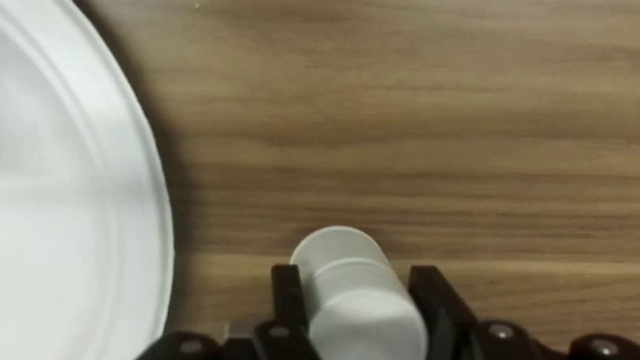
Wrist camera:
What's the depth of the small white bottle at (368,324) in this frame?
Answer:
0.147 m
What's the depth of the point at (39,272) in this frame?
Answer:
0.200 m
What's the depth of the point at (378,242) in this frame?
Answer:
0.212 m
